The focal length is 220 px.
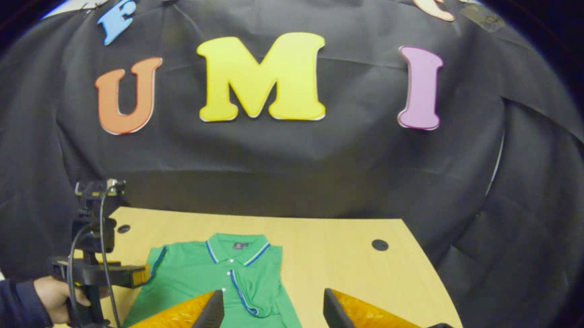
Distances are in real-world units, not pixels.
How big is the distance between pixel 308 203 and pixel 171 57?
710 millimetres

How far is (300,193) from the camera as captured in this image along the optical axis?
0.671 metres

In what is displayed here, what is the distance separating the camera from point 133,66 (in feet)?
1.718

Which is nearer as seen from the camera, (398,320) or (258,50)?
(398,320)

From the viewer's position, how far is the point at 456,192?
0.644m

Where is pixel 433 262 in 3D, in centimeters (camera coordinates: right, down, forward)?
(69.5, 48.0, 76.4)

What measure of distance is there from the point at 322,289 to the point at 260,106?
0.555 meters

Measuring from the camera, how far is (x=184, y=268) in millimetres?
429

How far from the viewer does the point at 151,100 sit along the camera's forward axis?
56.5 cm

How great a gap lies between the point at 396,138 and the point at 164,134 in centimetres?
71.5

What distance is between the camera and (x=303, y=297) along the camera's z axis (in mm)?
378

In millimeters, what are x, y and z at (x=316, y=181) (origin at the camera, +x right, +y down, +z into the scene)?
(74, 58, 654)

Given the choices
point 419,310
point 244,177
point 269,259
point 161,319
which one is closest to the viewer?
point 161,319

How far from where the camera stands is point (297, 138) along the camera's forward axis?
2.010 ft

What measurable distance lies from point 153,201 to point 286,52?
0.727 m

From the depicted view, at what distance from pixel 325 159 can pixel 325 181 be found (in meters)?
0.078

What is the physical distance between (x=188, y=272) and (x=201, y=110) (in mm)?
511

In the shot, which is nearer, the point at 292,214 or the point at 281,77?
the point at 281,77

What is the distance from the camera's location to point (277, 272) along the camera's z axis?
448mm

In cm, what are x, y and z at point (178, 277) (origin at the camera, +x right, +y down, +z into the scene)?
(-27.0, 29.9, 39.7)

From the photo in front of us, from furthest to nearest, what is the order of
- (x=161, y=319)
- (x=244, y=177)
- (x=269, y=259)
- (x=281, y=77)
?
(x=244, y=177)
(x=281, y=77)
(x=269, y=259)
(x=161, y=319)

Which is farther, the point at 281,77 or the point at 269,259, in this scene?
the point at 281,77

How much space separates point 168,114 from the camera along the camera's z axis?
58.2 cm
